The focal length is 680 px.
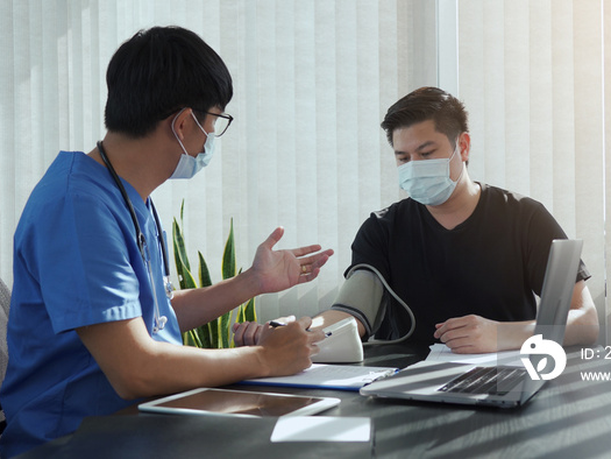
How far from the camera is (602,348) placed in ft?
5.00

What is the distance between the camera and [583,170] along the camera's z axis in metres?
2.61

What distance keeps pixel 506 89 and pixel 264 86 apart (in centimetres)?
102

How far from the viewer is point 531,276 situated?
1918mm

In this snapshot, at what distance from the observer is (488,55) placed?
2752 mm

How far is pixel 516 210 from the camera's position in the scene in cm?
195

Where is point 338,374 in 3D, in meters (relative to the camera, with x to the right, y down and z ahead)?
(0.06, 0.27, 1.25)

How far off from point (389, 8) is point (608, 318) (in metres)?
1.53

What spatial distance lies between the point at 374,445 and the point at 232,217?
7.10 ft

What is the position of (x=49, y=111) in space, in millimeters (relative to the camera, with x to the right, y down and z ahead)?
(-1202, -555, 3197)

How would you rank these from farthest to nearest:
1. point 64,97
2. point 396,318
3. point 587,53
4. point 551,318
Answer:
point 64,97
point 587,53
point 396,318
point 551,318

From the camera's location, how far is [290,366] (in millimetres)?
1243

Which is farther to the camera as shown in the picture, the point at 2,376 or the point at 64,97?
the point at 64,97

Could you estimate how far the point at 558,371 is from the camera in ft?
3.99

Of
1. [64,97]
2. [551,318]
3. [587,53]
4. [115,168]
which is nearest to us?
[551,318]

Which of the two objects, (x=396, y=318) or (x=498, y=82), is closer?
(x=396, y=318)

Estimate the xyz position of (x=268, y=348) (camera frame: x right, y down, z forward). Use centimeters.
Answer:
(-7, 22, 124)

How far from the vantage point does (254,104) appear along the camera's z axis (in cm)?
296

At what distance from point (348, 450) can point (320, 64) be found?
236 centimetres

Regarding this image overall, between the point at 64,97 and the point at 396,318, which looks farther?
the point at 64,97

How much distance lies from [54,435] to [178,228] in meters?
1.61

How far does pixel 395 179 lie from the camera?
2844 mm

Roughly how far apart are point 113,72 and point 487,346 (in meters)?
0.96
